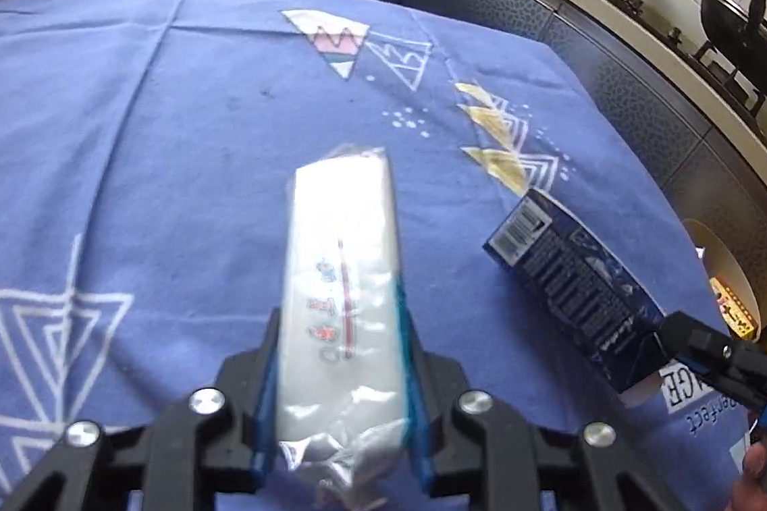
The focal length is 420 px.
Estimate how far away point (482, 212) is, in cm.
27.1
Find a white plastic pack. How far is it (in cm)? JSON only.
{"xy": [341, 371], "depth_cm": 10.6}
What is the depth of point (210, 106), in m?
0.266
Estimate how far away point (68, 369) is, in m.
0.148
